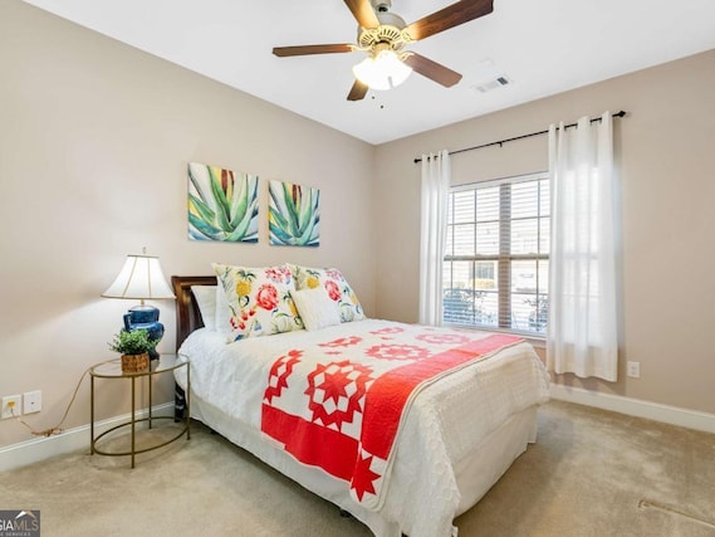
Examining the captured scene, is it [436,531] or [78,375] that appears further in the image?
[78,375]

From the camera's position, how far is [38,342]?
2.18m

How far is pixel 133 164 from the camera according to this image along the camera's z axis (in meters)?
2.55

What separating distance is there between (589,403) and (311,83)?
3.46 meters

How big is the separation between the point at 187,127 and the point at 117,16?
0.75 metres

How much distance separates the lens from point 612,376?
2.84m

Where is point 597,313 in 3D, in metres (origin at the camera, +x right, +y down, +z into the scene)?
(1.90, 0.36, 2.91)

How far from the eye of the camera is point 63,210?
226 cm

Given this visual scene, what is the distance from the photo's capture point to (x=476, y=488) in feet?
5.59

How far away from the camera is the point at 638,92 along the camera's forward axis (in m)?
2.80

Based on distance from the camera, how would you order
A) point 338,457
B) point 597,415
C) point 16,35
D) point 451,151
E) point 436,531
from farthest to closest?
point 451,151, point 597,415, point 16,35, point 338,457, point 436,531

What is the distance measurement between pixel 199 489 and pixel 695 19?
3.91 m

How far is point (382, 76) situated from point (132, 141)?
1765mm

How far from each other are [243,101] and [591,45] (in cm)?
267

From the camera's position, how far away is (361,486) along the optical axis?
4.62ft

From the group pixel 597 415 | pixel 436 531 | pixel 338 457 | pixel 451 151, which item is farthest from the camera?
pixel 451 151

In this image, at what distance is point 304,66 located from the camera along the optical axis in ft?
9.08

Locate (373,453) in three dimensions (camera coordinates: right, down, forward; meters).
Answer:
(0.06, 0.71, 1.42)

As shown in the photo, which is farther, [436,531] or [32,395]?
[32,395]

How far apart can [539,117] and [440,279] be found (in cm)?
175

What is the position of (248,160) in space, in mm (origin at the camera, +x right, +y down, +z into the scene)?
(-950, -941, 3228)

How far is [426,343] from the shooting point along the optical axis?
7.41ft

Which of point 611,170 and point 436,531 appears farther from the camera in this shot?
point 611,170
